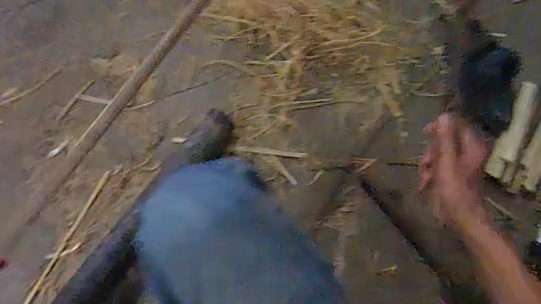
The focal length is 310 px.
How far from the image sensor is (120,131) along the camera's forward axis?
2.143ft

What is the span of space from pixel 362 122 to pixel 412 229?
0.791 ft

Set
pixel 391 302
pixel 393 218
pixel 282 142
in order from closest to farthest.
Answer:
pixel 391 302 < pixel 393 218 < pixel 282 142

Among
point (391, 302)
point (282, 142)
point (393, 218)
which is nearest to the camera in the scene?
point (391, 302)

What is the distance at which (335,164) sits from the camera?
2.131 ft

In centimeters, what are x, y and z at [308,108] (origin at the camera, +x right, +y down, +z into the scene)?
(8.5, -9.6, 68.2)

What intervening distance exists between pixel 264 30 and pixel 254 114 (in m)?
0.189

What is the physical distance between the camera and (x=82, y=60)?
29.03 inches

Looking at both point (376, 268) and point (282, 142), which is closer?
point (376, 268)

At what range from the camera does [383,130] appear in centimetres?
67.0

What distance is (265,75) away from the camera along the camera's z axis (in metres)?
0.689

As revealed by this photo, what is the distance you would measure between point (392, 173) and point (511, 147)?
0.838ft

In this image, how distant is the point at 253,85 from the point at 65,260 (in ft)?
1.663

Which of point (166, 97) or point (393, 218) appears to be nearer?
point (393, 218)

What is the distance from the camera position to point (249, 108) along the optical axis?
0.676 m

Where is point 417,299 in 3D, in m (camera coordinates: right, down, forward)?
(0.248, 0.250, 0.520)

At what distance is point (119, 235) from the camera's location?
55.4 centimetres

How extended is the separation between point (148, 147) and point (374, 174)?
0.476 meters

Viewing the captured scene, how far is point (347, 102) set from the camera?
27.08 inches

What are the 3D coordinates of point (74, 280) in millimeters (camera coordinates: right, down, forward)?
(-318, 209, 501)

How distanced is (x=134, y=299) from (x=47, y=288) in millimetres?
174

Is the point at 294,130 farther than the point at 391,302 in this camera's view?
Yes

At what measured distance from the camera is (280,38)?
26.54 inches
